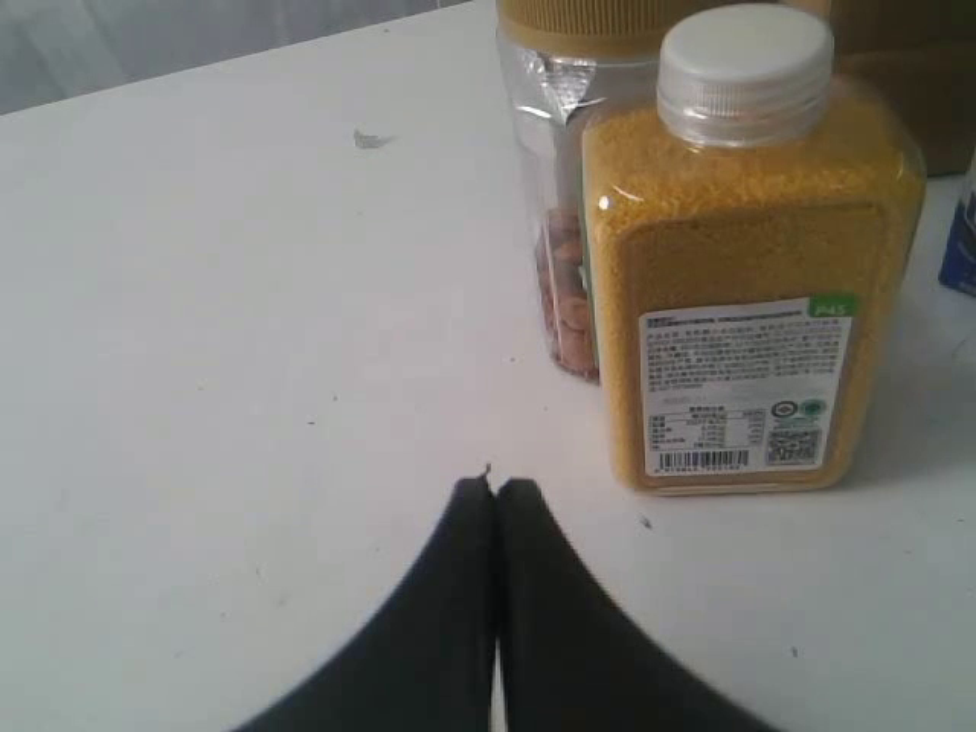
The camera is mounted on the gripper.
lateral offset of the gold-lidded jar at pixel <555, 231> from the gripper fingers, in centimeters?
right: 2.3
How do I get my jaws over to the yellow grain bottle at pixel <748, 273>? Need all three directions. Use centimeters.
right: 6.6, up: 1.7, forward: 8.8
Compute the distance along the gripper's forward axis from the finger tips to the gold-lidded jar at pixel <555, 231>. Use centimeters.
16.4
